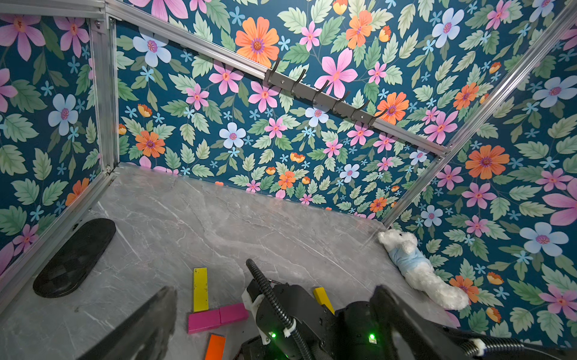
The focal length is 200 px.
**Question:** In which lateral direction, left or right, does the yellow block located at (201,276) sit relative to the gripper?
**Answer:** Left

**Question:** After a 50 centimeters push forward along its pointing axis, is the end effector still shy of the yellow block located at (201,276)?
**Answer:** No

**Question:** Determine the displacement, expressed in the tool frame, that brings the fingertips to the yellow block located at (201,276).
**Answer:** Left by 17.4 centimeters, down by 29.8 centimeters, forward by 25.3 centimeters

